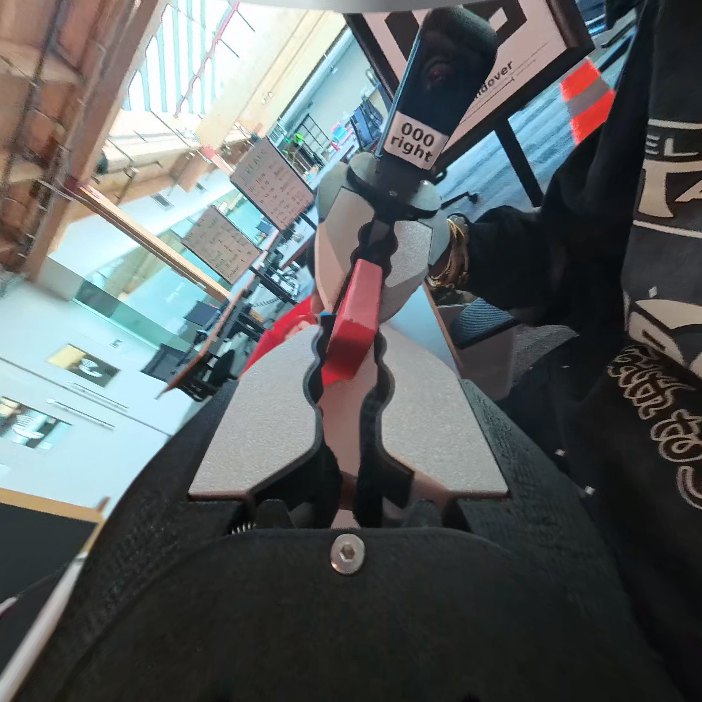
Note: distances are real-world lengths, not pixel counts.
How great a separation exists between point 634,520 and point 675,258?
0.169 meters

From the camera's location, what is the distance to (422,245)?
0.188 meters

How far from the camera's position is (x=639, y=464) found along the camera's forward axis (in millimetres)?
203

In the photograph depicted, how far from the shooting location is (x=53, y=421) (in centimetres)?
387.5

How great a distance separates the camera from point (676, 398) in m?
0.200

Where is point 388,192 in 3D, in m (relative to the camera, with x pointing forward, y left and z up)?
(0.199, -0.025, 0.107)

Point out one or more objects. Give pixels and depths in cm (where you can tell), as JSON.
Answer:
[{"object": "red bin", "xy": [281, 334]}, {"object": "red rectangular block", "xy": [355, 327], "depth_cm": 11.7}]

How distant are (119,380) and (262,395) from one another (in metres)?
5.983

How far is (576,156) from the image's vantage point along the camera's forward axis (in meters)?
0.268

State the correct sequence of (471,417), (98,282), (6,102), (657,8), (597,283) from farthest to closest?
(98,282)
(6,102)
(597,283)
(657,8)
(471,417)

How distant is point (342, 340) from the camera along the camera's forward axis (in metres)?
0.120

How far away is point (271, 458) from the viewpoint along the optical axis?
0.070 m

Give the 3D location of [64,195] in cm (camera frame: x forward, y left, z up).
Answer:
(378.8, 368.9, 200.6)

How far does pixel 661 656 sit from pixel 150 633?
0.934ft

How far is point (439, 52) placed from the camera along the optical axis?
161 mm

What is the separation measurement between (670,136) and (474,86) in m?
0.113

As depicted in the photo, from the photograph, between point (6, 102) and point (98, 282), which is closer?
point (6, 102)

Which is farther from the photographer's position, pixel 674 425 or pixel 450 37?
pixel 674 425
